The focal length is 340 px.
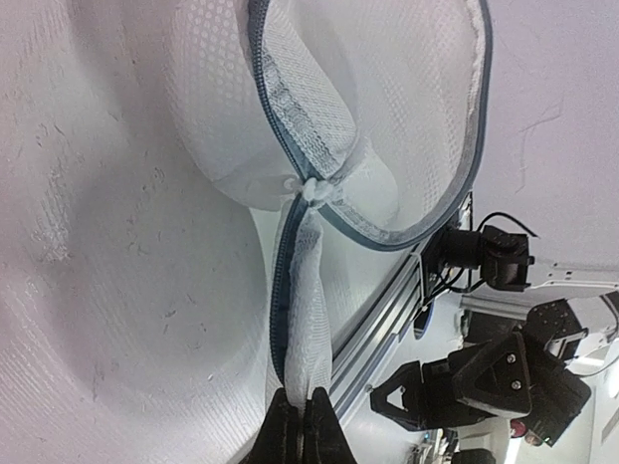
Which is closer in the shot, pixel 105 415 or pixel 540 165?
pixel 105 415

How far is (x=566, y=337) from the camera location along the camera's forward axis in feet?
0.941

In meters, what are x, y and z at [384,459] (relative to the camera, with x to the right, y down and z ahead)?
(0.133, 0.400, 0.497)

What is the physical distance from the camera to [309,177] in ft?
0.325

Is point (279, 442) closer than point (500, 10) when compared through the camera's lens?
Yes

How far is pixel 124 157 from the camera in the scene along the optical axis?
14.4 cm

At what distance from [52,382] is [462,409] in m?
0.291

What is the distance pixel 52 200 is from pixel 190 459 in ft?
0.606

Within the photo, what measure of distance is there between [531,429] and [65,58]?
1.416 feet

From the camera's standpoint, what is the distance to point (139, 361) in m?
0.158

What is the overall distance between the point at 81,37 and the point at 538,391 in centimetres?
42.7

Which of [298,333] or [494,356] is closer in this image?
[298,333]

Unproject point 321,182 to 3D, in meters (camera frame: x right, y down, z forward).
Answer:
(0.004, -0.015, 0.100)

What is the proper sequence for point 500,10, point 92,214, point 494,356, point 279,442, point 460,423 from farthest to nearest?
point 500,10 > point 460,423 > point 494,356 > point 92,214 > point 279,442

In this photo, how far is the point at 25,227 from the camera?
10.9 centimetres

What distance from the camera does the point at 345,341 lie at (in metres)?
0.336

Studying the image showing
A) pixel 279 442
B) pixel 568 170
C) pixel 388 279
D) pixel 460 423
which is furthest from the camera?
pixel 568 170

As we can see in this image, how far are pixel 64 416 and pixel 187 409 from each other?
3.18 inches

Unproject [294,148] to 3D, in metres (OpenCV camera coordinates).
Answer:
(-0.004, -0.024, 0.096)

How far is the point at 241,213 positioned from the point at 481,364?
0.190 m

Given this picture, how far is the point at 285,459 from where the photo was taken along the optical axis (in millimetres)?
64

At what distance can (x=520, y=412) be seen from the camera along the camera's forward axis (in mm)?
188

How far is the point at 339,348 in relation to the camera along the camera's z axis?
32.8 centimetres
